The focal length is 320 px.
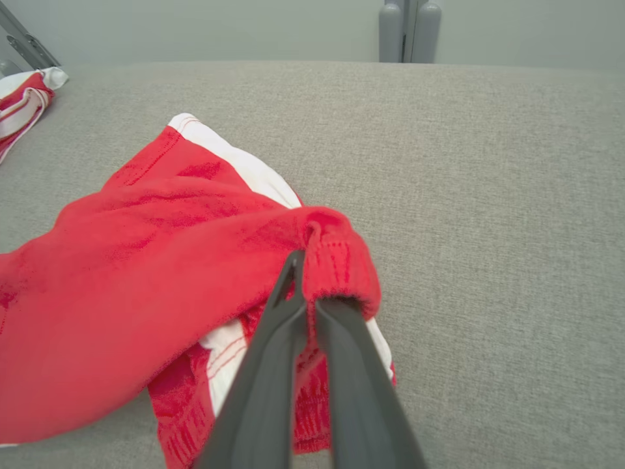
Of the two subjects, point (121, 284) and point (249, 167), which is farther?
point (249, 167)

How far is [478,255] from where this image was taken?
0.206 m

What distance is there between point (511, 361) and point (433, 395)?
0.046 m

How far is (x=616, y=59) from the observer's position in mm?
533

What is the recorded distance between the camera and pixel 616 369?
16.9 centimetres

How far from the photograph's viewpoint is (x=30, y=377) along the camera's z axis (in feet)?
0.628

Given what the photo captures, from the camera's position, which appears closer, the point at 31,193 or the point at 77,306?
the point at 77,306

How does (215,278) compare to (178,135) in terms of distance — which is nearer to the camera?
(215,278)

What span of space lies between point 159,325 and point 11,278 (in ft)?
0.519

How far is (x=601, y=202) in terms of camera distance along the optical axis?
211 mm

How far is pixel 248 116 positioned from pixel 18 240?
241mm

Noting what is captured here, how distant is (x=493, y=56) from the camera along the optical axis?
593 mm

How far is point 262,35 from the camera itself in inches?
26.67

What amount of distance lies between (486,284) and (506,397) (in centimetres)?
6.1

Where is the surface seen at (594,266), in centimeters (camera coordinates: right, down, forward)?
(16.8, 1.9, 19.3)

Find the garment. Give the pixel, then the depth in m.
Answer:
(142, 281), 0.186 m

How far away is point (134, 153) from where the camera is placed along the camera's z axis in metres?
0.300

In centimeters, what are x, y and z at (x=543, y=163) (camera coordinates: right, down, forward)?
(16.3, -5.0, 23.1)
